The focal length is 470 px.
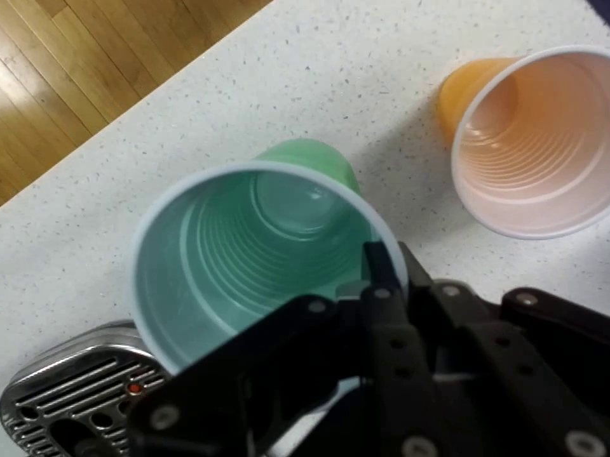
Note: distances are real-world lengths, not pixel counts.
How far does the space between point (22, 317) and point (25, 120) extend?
962 mm

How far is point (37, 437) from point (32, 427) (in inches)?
0.58

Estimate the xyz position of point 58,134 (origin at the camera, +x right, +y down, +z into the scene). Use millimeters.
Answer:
(-631, -242, 1192)

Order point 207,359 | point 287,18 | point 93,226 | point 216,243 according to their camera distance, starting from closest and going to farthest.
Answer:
point 207,359
point 216,243
point 287,18
point 93,226

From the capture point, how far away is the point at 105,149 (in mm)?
342

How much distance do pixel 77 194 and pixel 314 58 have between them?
0.678ft

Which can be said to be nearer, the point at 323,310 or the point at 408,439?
the point at 408,439

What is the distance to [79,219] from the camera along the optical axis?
366mm

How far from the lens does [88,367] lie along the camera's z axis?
0.377m

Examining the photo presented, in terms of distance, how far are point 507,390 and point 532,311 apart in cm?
3.8

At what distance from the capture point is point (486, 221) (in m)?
0.231

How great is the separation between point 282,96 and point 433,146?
11.3 centimetres

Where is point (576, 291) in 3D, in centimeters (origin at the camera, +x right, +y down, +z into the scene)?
(21.9, 5.1, 37.8)

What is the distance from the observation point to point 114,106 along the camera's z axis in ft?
3.791

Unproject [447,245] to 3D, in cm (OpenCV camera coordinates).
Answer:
(11.1, 1.4, 36.5)

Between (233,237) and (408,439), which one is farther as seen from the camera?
(233,237)

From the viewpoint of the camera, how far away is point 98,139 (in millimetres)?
339

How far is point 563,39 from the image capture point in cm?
30.1

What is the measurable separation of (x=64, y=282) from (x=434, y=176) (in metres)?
0.313

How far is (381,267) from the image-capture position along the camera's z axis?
146 mm

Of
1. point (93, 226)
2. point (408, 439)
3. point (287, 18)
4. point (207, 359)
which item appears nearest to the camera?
point (408, 439)

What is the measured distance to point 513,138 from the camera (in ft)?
1.024
